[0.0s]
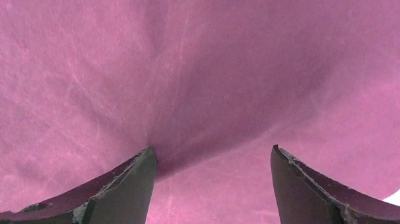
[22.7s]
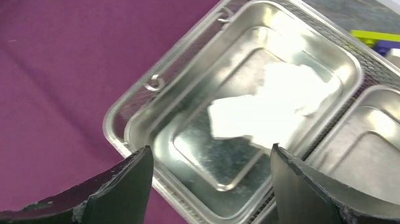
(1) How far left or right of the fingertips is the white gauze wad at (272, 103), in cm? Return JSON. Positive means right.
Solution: {"right_cm": 7.1}
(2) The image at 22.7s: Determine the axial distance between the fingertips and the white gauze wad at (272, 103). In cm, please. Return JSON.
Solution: {"estimate_cm": 15.0}
